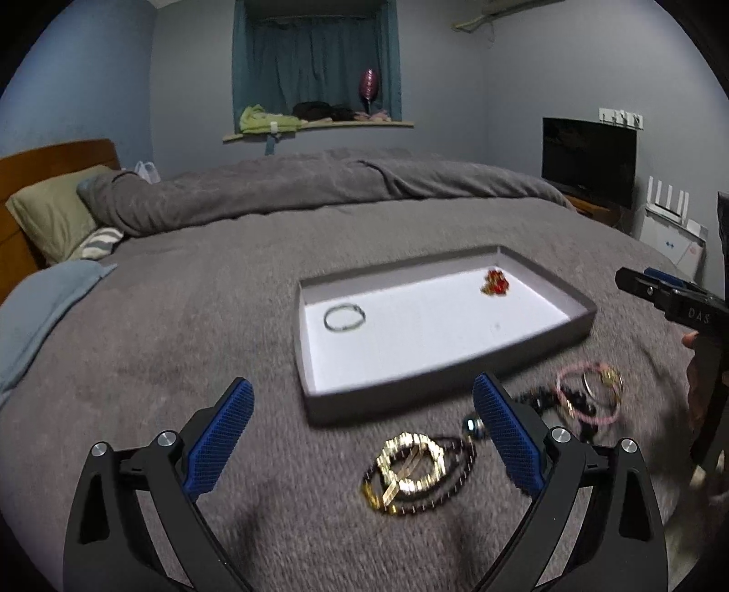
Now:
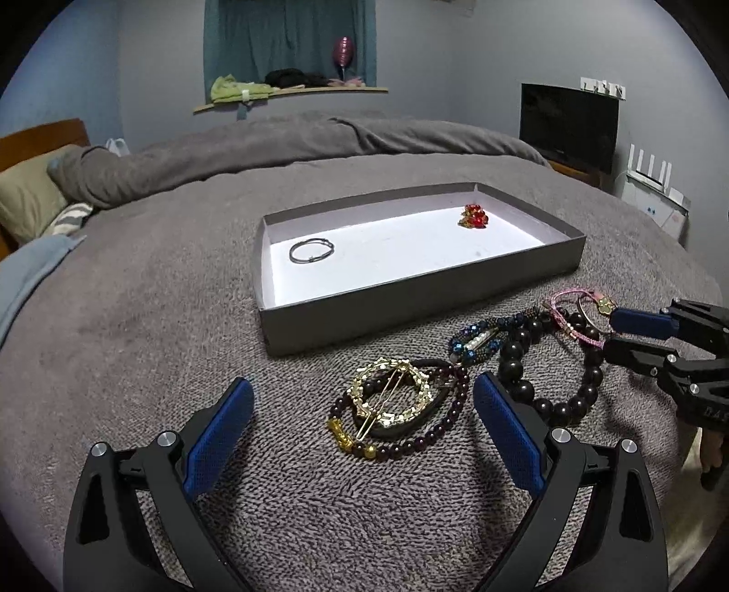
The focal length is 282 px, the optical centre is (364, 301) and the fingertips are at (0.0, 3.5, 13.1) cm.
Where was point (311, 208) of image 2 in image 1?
[344, 274]
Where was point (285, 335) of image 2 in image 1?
[326, 412]
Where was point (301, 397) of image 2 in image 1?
[339, 464]
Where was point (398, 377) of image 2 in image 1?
[418, 450]
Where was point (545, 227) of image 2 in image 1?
[562, 295]
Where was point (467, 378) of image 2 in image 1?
[475, 454]
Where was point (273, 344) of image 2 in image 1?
[314, 416]
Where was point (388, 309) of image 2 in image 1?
[414, 391]
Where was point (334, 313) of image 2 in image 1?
[369, 395]
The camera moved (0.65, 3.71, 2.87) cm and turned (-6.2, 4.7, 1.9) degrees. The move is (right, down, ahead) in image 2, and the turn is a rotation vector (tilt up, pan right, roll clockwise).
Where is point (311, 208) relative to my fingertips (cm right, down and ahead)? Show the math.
Match in image 1: (344, 274)
Lens distortion: too large to triangulate
Depth by eye ≈ 30.5 cm
Right of the camera ≈ -6.0 cm
Down from the camera ≈ -10.7 cm
From the fingertips = (right, down, depth) − fingertips = (-6.0, -10.7, 30.5) − (0.0, 3.5, 13.1) = (-6.0, -14.2, 17.4) cm
Would the fingertips close on that exact spot? no
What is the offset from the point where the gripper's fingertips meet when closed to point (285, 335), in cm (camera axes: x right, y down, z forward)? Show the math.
Match in image 1: (326, 412)
Lens distortion: too large to triangulate
Depth by eye ≈ 15.6 cm
Right of the camera = (x − centre x) × depth ÷ focal length = (285 − 364) × 15.6 ÷ 282 = -4.4 cm
Down from the camera = (y − centre y) × depth ÷ focal length = (335 − 301) × 15.6 ÷ 282 = 1.9 cm
From the fingertips = (right, down, depth) − fingertips = (-4.4, 1.9, 15.6) − (0.0, 3.5, 13.1) = (-4.4, -1.6, 2.5) cm
Would the fingertips close on that exact spot? no
